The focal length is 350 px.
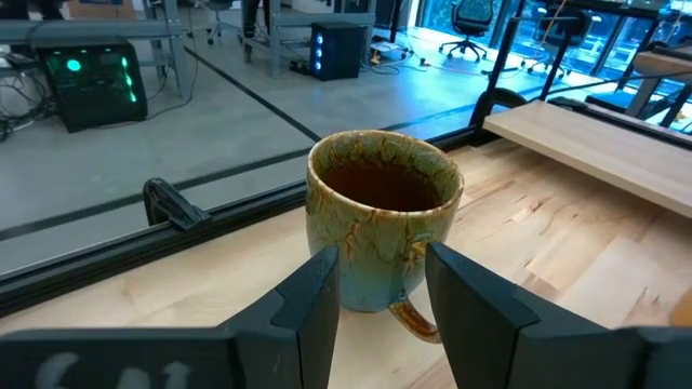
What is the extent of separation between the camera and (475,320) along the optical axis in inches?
2.86

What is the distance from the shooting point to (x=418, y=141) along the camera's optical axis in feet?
0.831

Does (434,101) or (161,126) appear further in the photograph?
(434,101)

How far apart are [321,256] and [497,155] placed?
492 millimetres

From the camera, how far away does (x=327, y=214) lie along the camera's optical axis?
0.200m

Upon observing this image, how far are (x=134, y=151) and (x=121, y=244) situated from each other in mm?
1955

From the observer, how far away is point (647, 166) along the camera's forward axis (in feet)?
1.422

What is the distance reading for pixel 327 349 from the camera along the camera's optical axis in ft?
0.266

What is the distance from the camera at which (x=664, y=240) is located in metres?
0.387

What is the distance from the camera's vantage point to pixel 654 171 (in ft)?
1.389

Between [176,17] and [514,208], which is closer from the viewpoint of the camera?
[514,208]

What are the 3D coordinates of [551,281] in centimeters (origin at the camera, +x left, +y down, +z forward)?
(-18.3, 7.5, 31.4)

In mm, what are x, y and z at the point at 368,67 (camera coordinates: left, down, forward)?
(-200, -1420, 3797)

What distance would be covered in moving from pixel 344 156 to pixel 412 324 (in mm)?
123

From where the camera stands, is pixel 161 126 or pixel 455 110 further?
pixel 455 110

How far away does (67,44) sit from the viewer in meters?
1.822

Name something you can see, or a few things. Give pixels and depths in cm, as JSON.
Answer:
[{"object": "mug", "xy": [384, 231], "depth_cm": 18.8}]

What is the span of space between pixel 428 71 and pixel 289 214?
12.941 ft
